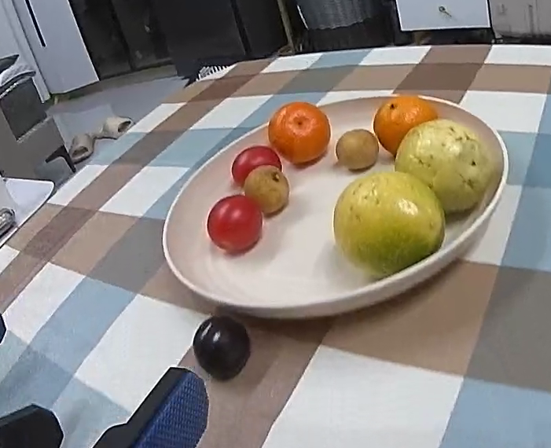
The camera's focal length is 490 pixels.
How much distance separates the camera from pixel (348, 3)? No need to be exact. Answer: Approx. 2.0 m
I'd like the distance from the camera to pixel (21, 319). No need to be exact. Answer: Approx. 0.3 m
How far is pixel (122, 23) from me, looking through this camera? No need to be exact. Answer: Approx. 2.9 m
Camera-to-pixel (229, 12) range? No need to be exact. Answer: Approx. 2.3 m
